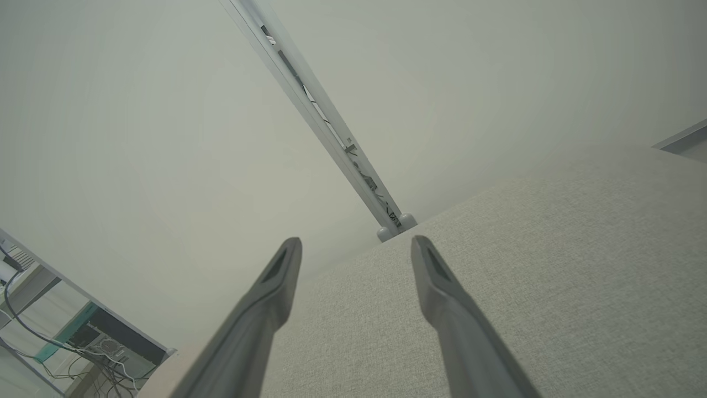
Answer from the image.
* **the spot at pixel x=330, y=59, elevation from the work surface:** 12.3 inches
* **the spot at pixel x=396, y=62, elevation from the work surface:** 9.1 inches
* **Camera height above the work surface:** 9.3 inches
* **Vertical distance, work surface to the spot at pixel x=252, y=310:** 8.0 inches
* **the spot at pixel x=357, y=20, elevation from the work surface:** 13.4 inches
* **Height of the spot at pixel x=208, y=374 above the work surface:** 8.1 inches
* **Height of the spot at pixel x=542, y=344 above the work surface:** 0.0 inches
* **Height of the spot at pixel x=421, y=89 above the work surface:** 6.1 inches
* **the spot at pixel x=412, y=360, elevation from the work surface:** 0.0 inches
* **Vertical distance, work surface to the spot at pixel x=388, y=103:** 6.6 inches
